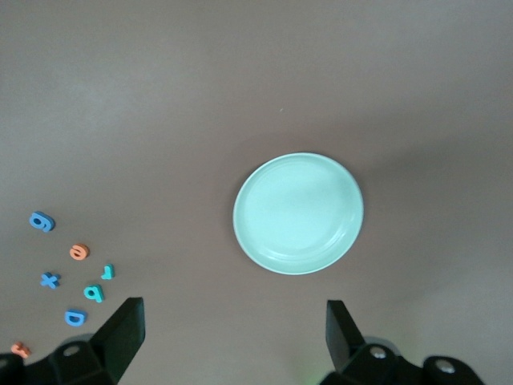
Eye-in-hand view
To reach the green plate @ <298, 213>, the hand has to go right.
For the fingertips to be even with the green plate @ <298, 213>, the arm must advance 33.0 cm.
